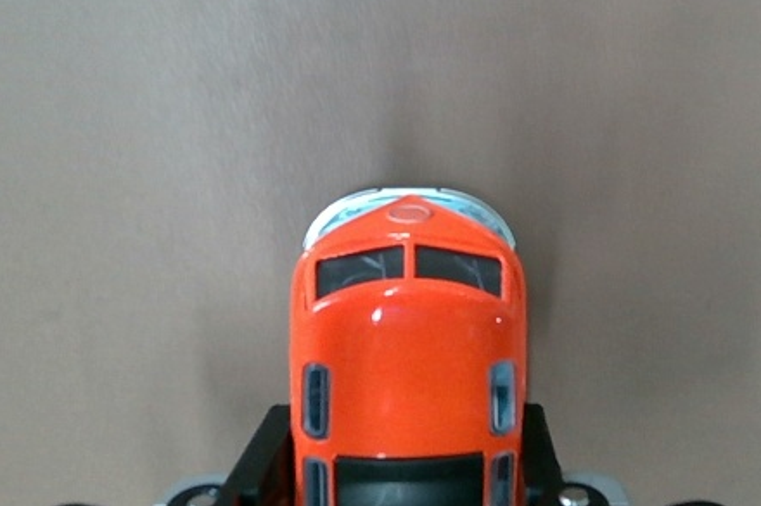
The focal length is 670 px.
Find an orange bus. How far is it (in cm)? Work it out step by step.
Pixel: (409, 285)
Endpoints: (291, 390), (524, 390)
Apparent size = 524 − 291 = 233 px
Physical size ≈ 4.5 cm
Distance = focal length × physical size / apparent size = 670 × 4.5 / 233 = 12.9 cm
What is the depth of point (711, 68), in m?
0.17
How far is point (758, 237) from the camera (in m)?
0.17
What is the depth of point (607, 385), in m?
0.18
